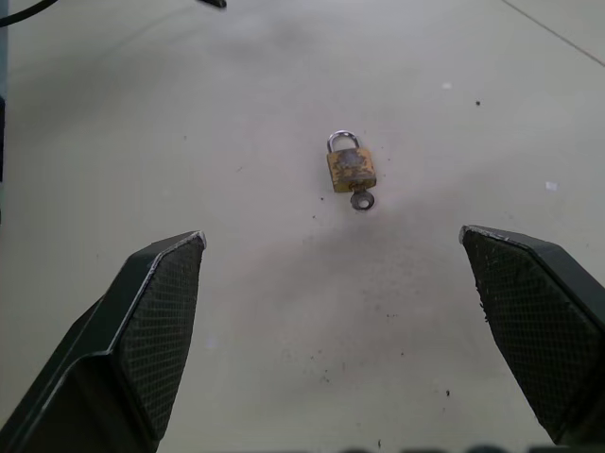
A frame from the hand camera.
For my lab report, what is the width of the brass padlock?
It's about 0.023 meters across.
